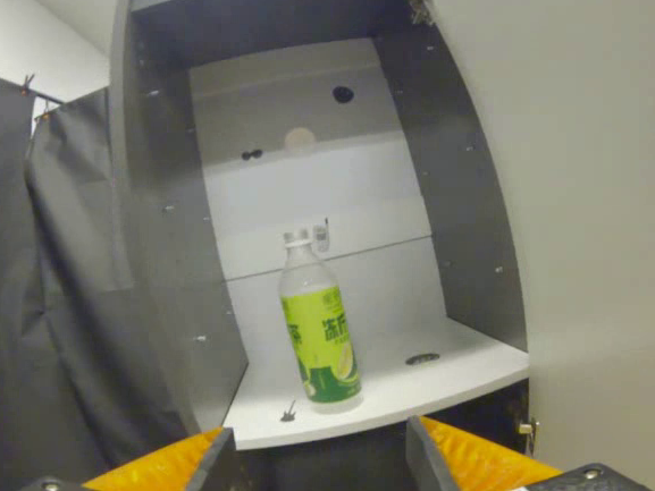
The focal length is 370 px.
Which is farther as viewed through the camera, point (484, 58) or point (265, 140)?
point (265, 140)

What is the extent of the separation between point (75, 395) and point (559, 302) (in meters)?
1.18

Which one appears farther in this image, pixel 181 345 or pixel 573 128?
pixel 181 345

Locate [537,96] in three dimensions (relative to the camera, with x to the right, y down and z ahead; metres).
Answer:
(0.190, -0.149, 0.260)

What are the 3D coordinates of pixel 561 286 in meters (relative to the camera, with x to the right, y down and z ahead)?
(0.222, 0.045, 0.291)

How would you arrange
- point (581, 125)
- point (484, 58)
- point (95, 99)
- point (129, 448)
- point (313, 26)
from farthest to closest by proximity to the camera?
point (95, 99)
point (129, 448)
point (313, 26)
point (484, 58)
point (581, 125)

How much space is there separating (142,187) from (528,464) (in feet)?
1.21

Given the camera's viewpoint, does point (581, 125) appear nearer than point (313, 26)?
Yes

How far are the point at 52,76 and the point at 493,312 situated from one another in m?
2.34

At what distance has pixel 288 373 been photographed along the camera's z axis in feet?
1.68

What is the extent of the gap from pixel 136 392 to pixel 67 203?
683 millimetres

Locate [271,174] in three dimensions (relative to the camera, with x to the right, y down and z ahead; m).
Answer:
(-0.095, -0.139, 0.604)

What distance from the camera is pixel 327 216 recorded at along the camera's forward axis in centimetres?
61.0

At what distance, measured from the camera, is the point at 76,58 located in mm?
1649

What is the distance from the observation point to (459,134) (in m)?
0.43

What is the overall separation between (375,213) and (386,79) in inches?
11.82

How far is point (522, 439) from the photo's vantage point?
1.217 ft

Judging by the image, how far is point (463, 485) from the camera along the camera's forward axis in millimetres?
85

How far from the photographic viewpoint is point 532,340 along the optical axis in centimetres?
34.6

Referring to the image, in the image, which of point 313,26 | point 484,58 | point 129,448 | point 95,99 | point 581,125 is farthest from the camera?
point 95,99

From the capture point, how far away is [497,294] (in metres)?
0.43

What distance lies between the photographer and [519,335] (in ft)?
1.26

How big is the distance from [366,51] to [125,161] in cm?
56.0
